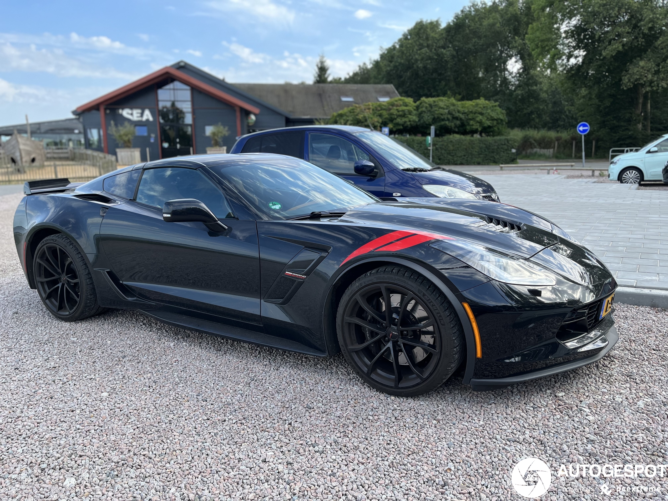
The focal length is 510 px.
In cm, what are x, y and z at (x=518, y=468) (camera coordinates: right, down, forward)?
(81, 96, 223)

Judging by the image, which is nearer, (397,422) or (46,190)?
(397,422)

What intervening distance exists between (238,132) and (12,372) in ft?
106

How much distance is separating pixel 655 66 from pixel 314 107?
22712 mm

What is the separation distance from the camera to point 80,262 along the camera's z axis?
408 centimetres

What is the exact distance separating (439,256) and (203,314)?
173 centimetres

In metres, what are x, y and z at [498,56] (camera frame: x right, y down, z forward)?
(17.35, -20.44, 53.50)

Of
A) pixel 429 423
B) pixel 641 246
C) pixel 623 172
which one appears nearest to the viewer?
pixel 429 423

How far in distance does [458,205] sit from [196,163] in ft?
6.53

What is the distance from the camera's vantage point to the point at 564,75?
125ft

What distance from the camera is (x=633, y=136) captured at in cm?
3559

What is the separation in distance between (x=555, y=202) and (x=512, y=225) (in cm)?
838

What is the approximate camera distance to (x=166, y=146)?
33.9 m

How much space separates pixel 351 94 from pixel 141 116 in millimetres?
16564

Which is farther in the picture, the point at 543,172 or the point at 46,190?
the point at 543,172

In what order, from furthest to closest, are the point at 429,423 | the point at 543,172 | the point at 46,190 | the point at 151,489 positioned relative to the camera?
the point at 543,172 > the point at 46,190 > the point at 429,423 > the point at 151,489

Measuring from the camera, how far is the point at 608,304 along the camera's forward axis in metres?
2.99

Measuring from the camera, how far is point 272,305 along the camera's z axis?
314cm

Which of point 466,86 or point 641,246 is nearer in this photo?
point 641,246

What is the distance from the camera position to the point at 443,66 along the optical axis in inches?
2156

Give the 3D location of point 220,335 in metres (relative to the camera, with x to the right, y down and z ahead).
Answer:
(-0.76, 0.57, 3.39)

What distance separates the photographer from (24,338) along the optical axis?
12.9 ft

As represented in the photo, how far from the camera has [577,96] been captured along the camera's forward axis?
130 feet
